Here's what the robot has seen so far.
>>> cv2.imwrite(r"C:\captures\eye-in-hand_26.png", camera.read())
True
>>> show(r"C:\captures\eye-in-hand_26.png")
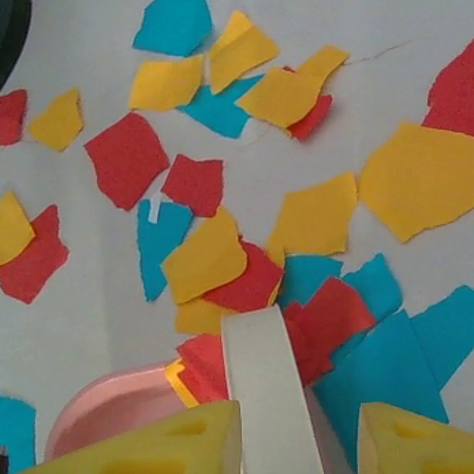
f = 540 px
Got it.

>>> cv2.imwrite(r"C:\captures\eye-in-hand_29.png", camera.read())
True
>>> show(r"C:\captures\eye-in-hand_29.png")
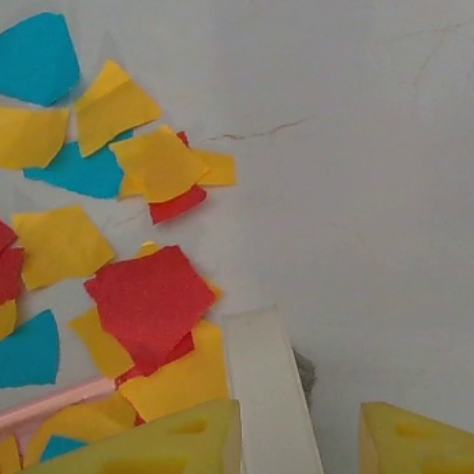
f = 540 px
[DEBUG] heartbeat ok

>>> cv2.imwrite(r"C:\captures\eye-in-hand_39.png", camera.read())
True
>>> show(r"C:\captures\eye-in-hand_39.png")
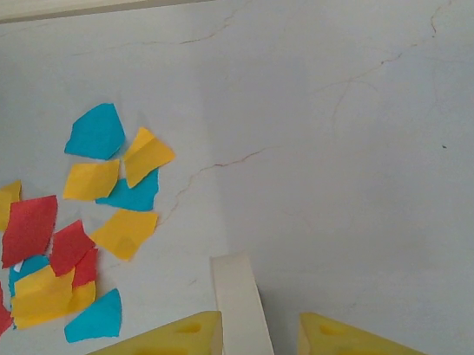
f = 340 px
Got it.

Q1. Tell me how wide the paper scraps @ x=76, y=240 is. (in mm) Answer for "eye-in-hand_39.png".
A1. about 38 mm

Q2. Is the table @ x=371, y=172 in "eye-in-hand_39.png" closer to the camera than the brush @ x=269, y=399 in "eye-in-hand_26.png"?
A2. no

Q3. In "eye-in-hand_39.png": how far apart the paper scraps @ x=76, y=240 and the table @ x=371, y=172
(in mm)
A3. about 263 mm

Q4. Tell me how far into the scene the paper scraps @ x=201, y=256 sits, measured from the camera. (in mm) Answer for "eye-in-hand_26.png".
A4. about 315 mm

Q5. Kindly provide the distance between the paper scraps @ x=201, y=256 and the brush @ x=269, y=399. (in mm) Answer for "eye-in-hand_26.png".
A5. about 165 mm

